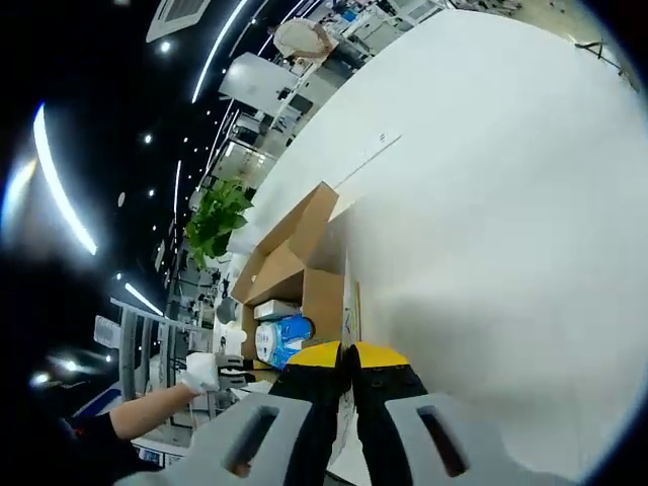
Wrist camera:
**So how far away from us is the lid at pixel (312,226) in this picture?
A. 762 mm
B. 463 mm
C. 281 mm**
C

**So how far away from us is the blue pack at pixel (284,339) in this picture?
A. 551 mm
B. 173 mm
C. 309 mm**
C

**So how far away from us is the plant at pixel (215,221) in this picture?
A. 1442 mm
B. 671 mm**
B

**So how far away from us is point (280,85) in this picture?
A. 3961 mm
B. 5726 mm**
A

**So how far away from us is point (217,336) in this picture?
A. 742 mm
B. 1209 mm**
B

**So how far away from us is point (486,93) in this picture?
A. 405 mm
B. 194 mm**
B

